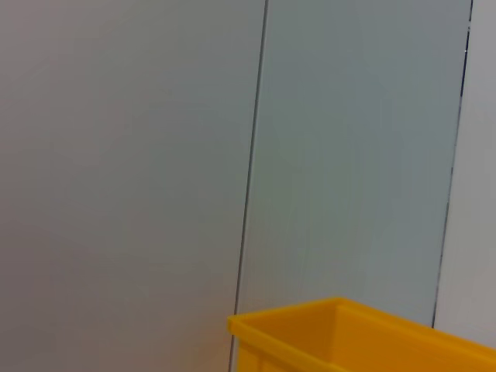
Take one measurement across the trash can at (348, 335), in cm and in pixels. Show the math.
Real span ~ 17.1 cm
Edge pixels: (234, 335), (449, 335)
Span in the image = 449 - 234 = 215 px
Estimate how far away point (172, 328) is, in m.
0.391
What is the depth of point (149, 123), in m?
0.356
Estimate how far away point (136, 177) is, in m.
0.354
